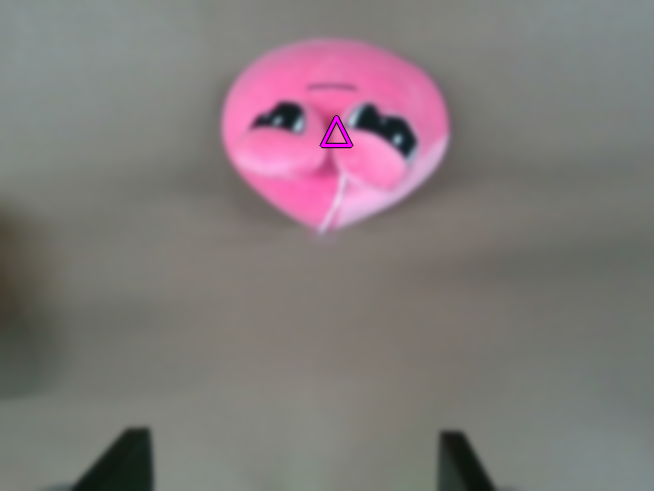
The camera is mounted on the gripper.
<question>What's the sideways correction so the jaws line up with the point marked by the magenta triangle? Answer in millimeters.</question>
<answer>right: 15 millimeters</answer>
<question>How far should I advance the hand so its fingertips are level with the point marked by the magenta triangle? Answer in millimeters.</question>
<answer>around 163 millimeters</answer>
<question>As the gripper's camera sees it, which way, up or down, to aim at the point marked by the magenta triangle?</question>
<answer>up</answer>
